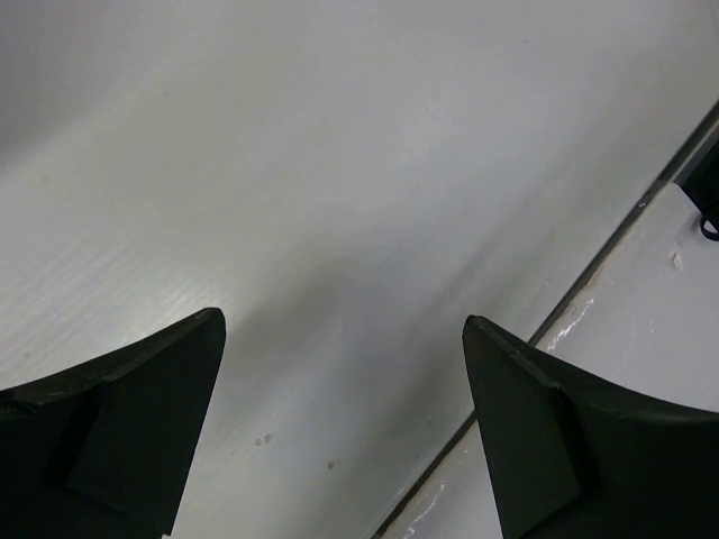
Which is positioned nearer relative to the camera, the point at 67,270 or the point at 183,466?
the point at 183,466

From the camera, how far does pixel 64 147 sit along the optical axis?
231mm

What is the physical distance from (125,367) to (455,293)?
20.8 centimetres

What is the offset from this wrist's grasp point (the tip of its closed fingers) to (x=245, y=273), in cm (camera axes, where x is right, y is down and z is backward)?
(-5.7, -1.7, -9.5)

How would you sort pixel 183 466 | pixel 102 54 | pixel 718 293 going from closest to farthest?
pixel 183 466 < pixel 102 54 < pixel 718 293

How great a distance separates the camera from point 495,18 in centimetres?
30.1

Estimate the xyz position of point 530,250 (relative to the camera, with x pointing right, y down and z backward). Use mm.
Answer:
(111, -15, -285)

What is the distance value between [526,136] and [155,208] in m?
0.236

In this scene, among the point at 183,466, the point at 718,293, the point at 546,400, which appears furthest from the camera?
the point at 718,293

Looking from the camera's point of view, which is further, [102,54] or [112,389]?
[102,54]

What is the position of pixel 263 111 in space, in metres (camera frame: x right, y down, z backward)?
(-0.056, -0.094, -0.256)

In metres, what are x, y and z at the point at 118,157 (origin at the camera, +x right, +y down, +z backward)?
(-0.130, -0.063, -0.236)

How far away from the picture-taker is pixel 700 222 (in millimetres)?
314

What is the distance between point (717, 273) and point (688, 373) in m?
0.077

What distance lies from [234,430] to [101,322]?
0.291 feet

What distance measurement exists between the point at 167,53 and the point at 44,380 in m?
0.223

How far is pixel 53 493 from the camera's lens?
0.070m

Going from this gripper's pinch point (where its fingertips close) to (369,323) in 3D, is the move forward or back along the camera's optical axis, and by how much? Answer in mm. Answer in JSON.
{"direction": "forward", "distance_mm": 107}

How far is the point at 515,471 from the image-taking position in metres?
0.100

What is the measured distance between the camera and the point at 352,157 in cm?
26.5

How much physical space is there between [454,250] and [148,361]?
0.679 feet

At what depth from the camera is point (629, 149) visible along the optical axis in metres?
0.312

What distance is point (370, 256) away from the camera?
0.856 feet

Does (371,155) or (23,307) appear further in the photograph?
(371,155)

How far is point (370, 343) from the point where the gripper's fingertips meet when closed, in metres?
0.109

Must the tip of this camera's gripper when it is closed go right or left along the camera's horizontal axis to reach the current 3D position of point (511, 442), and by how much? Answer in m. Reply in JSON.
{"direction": "right", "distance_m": 0.041}

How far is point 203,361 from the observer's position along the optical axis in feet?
0.437
